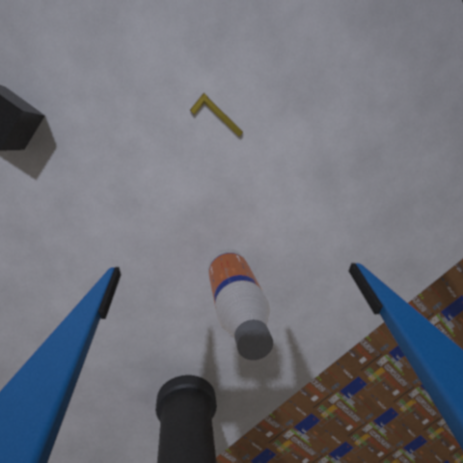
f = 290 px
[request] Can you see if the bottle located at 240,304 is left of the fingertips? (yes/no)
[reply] no
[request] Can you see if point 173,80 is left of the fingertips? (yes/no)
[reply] yes
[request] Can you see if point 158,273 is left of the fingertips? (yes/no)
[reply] yes
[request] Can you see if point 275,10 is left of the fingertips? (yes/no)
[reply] no
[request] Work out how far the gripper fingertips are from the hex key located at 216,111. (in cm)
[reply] approximately 24.8cm
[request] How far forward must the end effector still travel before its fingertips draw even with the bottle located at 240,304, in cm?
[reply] approximately 8.6cm
